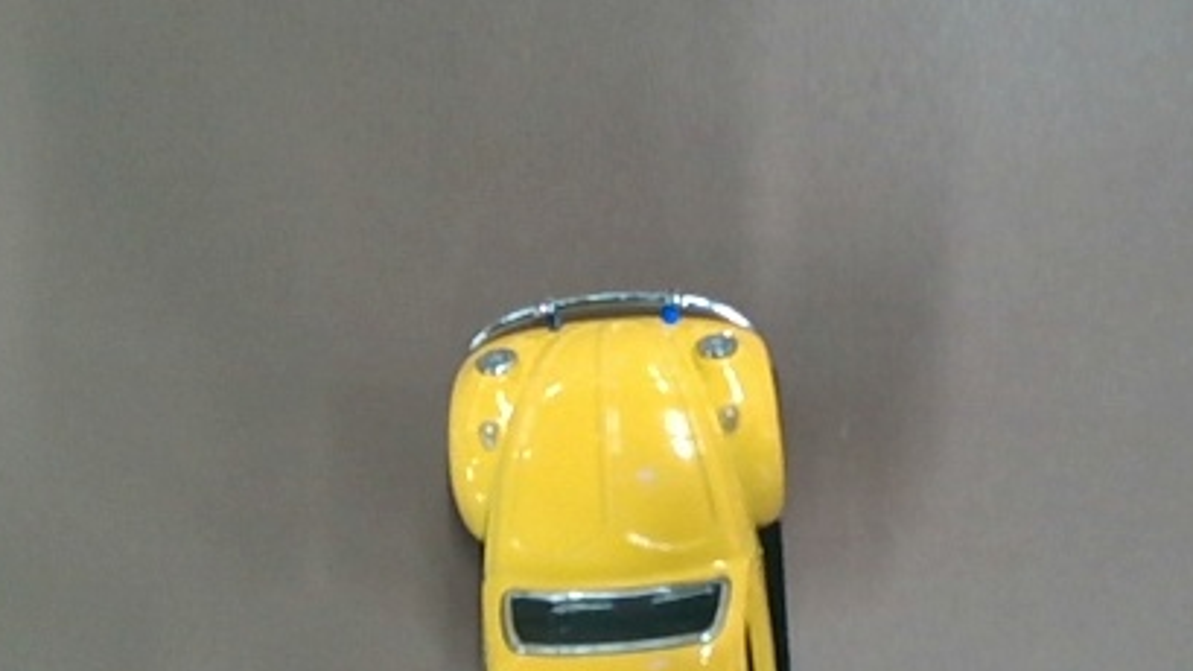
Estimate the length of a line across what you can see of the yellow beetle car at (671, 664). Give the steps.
True size ≈ 4.0 cm
Endpoints: (487, 669), (785, 662)
Size in pixels = √((785 - 487)² + (669 - 662)²) = 298 px
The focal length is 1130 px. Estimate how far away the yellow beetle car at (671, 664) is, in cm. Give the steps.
Distance = focal length × true size / size in pixels = 1130 × 4.0 / 298 = 15.2 cm
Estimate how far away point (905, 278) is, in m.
0.177
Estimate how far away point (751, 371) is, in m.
0.153
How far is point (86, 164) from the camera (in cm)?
17.7
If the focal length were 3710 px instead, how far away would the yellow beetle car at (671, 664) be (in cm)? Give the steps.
Distance = focal length × true size / size in pixels = 3710 × 4.0 / 298 = 49.8 cm
